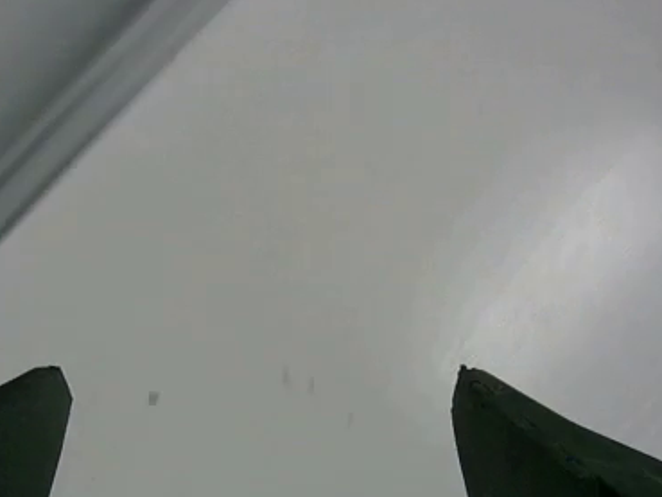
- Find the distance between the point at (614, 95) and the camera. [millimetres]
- 478 mm
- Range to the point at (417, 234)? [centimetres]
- 46.1 cm
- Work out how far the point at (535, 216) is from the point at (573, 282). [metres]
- 0.048 m
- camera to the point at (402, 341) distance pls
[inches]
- 17.4 in
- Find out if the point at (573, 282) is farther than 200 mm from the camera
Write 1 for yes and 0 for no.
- 1
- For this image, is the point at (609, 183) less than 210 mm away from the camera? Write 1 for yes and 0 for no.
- 0
